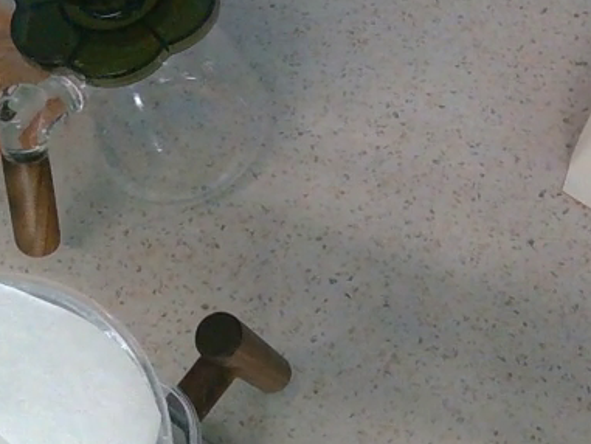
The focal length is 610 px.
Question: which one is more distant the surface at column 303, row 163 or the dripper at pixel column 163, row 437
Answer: The surface at column 303, row 163 is farther.

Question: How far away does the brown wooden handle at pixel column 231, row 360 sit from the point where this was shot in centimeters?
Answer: I'd say 22.7 centimetres.

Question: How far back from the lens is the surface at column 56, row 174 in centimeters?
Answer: It's about 38.3 centimetres away.

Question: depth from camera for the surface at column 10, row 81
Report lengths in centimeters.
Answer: The depth is 36.4 centimetres.

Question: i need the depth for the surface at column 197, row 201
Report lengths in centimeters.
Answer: The camera is 36.3 centimetres from the surface at column 197, row 201.

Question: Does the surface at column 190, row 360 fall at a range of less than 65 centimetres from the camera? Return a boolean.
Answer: true

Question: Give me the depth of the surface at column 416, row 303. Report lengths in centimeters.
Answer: Estimated at 32.0 centimetres.

